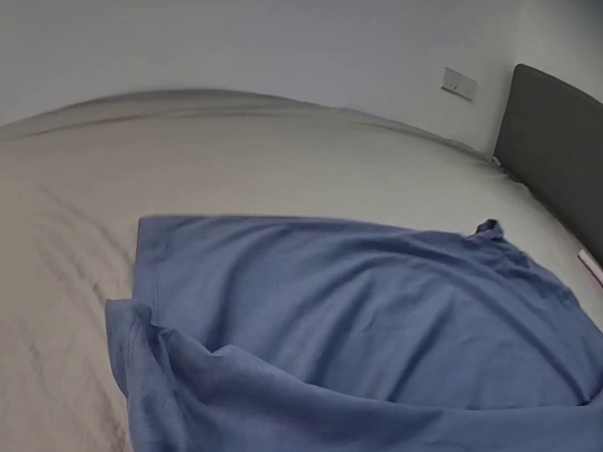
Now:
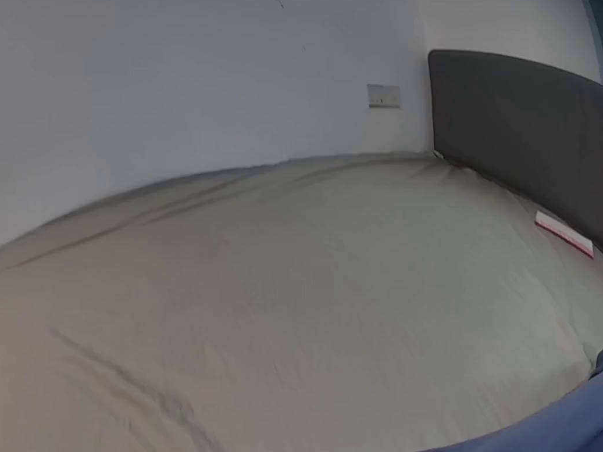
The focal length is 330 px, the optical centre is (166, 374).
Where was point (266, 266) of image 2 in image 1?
[300, 176]
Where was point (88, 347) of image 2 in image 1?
[76, 207]
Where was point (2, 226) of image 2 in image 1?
[22, 102]
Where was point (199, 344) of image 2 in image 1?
[206, 222]
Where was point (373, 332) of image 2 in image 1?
[411, 267]
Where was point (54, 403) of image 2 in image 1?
[19, 255]
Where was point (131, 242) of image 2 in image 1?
[155, 129]
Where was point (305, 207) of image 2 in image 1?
[353, 145]
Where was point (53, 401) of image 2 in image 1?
[17, 253]
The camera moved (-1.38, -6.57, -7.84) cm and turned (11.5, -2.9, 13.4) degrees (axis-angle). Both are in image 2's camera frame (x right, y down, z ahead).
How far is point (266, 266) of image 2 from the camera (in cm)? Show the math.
Same point in image 1: (300, 176)
Lens distortion: too large to triangulate
Depth ≈ 53.8 cm
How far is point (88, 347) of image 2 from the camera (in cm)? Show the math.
Same point in image 1: (76, 207)
Lens distortion: too large to triangulate
Depth ≈ 50.7 cm
